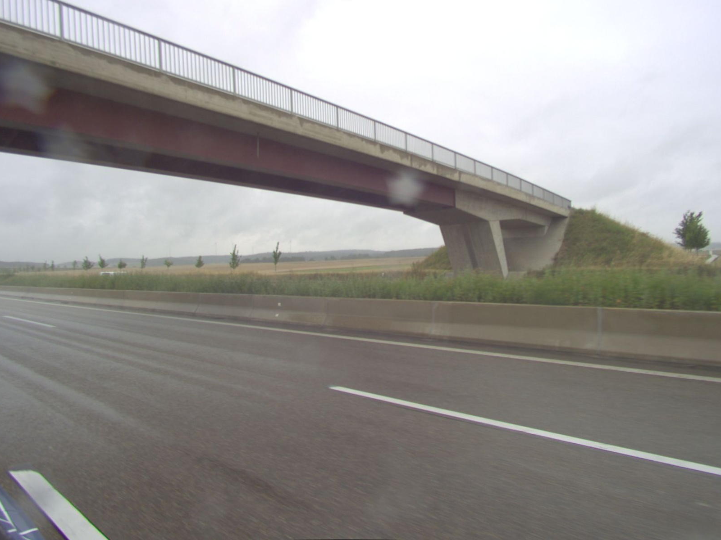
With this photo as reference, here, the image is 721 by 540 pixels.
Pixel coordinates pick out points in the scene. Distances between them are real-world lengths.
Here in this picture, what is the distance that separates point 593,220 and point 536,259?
267 inches

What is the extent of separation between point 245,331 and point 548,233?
3503 centimetres

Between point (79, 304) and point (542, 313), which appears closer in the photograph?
point (542, 313)

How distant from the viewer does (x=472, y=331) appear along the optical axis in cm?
986

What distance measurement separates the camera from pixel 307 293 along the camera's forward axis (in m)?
14.1

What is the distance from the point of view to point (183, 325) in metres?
13.7

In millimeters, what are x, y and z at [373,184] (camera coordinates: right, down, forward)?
(615, -4098, 22125)

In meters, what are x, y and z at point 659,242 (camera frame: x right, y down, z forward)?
(24.62, -2.21, 37.75)

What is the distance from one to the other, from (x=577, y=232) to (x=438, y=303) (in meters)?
33.1

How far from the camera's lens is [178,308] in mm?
18105

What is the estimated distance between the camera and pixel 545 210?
3852cm

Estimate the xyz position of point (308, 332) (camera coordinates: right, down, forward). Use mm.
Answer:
(-1363, 1583, 11687)

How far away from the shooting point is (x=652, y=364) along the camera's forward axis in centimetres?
758

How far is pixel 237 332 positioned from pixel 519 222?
105 ft

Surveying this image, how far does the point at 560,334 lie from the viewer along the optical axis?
8.67 meters

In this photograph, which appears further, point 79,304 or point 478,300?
point 79,304

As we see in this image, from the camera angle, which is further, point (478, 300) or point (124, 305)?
point (124, 305)

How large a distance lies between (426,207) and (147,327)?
2025 centimetres

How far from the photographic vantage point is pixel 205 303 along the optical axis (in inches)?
670

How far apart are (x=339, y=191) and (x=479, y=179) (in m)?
9.10

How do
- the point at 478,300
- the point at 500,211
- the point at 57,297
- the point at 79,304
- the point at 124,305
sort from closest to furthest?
the point at 478,300
the point at 124,305
the point at 79,304
the point at 57,297
the point at 500,211

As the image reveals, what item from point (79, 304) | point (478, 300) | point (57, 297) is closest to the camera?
point (478, 300)

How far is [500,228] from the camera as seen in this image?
33093mm
